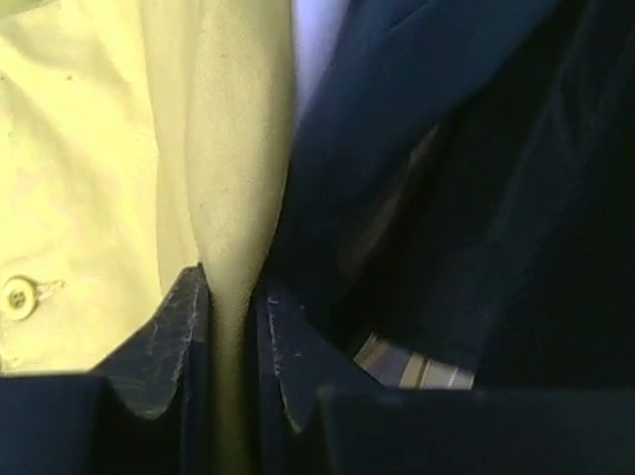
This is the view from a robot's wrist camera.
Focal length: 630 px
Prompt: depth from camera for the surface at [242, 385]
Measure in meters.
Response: That's 0.116 meters.

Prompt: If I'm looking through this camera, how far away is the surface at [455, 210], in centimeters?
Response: The surface at [455, 210] sits about 21.3 centimeters away.

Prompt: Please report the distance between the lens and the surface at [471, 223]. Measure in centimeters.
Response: It's about 21.1 centimeters away.

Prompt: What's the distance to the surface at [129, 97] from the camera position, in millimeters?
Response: The surface at [129, 97] sits about 210 millimeters away.

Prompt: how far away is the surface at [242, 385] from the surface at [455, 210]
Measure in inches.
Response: It's about 4.7 inches.

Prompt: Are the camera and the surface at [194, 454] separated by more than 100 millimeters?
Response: no

